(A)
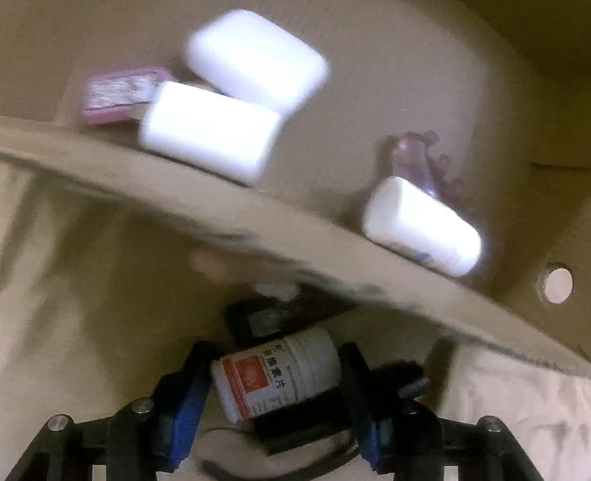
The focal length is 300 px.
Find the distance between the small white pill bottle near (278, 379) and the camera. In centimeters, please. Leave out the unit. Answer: 9.6
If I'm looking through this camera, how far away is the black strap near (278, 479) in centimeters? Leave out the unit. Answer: 11.4
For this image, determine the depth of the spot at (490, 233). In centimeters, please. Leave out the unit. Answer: 14.9
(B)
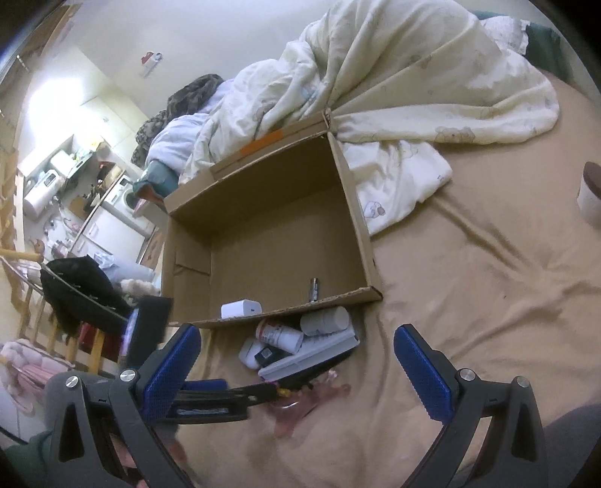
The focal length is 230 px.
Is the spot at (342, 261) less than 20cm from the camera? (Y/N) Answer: N
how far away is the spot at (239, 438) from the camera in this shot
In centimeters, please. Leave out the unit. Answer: 22.6
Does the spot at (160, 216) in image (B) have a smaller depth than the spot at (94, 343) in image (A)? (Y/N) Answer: N
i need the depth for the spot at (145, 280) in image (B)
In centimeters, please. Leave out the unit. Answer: 172.5
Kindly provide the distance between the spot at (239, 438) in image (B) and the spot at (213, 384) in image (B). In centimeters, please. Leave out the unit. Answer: 8.5
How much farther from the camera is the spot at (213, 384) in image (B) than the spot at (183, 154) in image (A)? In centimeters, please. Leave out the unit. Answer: 15.2
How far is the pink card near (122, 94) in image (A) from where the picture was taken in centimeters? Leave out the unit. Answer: 10.2
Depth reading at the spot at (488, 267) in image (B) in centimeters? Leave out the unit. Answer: 19.1
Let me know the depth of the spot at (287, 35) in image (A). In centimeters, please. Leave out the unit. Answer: 10.3
